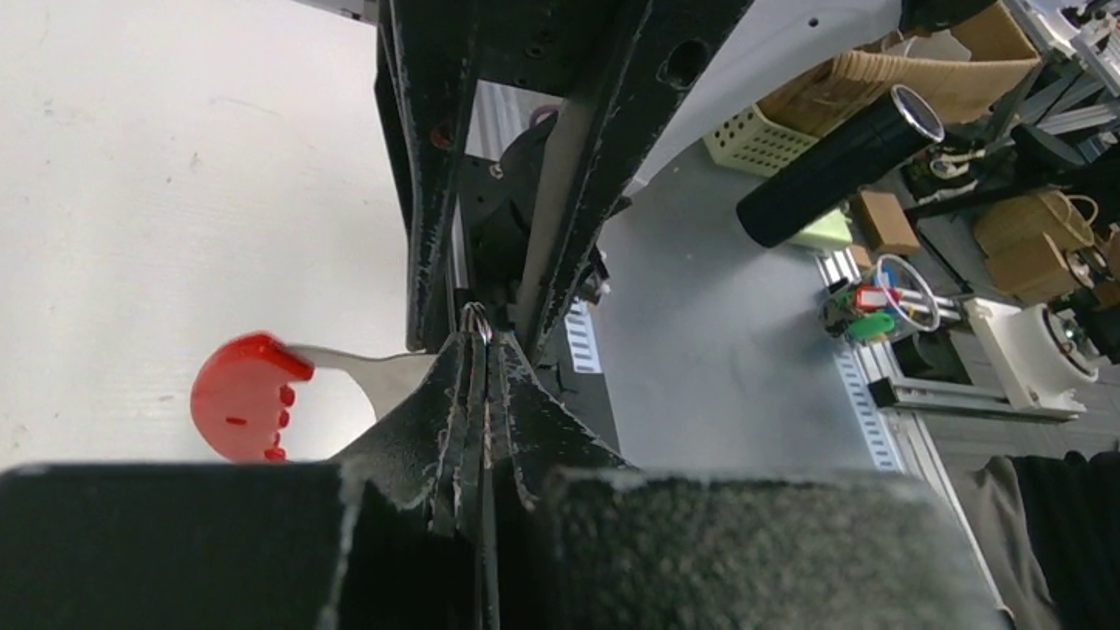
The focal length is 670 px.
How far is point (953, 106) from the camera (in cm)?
75.4
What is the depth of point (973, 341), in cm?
89.9
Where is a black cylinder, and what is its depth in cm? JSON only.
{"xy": [893, 127], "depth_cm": 64.7}
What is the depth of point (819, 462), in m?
0.645
